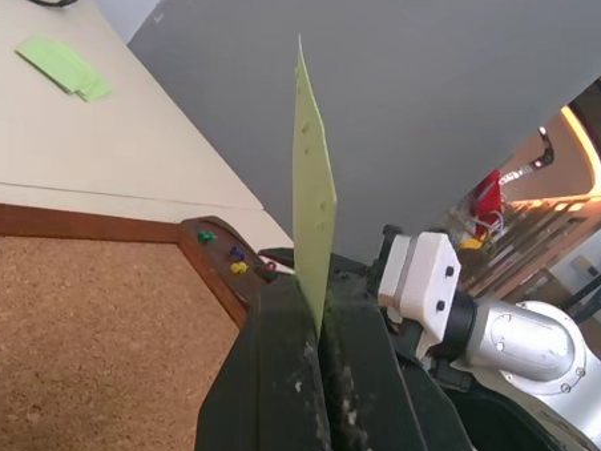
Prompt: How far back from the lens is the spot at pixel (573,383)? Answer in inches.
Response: roughly 12.2 inches

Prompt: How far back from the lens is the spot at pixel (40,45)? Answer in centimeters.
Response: roughly 45.7 centimeters

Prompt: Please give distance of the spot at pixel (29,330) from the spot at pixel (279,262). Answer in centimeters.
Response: roughly 25.4 centimeters

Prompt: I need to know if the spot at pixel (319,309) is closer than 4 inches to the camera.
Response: yep

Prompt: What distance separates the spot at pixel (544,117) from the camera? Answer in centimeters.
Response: roughly 87.2 centimeters

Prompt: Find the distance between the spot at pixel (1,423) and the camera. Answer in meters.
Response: roughly 0.155 meters

